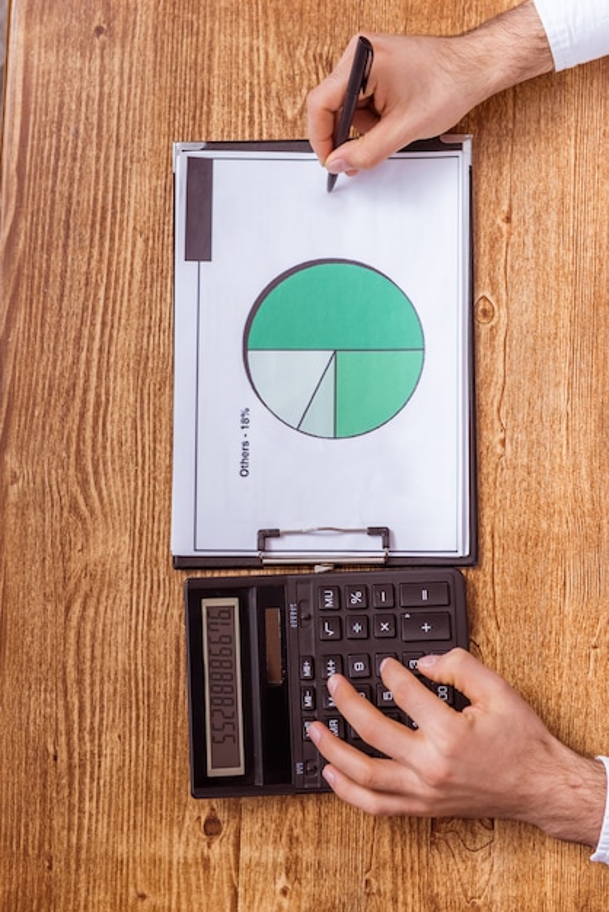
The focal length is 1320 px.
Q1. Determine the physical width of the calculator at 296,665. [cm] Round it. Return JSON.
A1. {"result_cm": 16}

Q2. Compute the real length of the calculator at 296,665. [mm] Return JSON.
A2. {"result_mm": 227}

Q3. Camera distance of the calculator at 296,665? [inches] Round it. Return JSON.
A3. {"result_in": 38}

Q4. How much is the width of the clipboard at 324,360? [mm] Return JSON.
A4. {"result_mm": 222}

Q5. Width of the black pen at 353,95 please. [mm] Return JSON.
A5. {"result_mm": 9}

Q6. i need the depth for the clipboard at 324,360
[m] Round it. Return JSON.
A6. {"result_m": 0.98}

